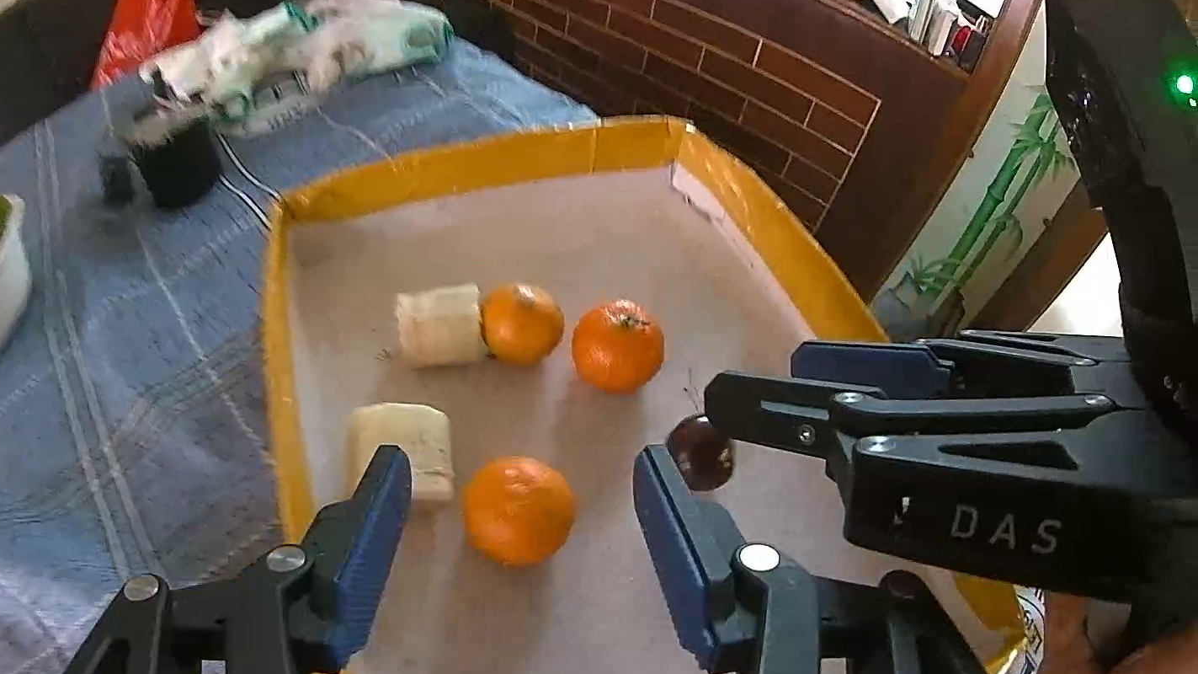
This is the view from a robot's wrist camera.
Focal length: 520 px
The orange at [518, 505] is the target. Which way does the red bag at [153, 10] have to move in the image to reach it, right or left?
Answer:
Right
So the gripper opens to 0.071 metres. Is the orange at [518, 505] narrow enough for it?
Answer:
Yes
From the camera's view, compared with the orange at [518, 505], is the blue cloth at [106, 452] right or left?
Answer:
Left
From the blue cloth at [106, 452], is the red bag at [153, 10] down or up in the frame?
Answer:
Up
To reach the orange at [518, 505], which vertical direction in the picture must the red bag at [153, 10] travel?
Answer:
Down
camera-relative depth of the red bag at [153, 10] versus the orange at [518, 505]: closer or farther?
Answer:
Farther
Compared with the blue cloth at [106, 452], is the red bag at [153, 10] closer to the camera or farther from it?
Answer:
Farther
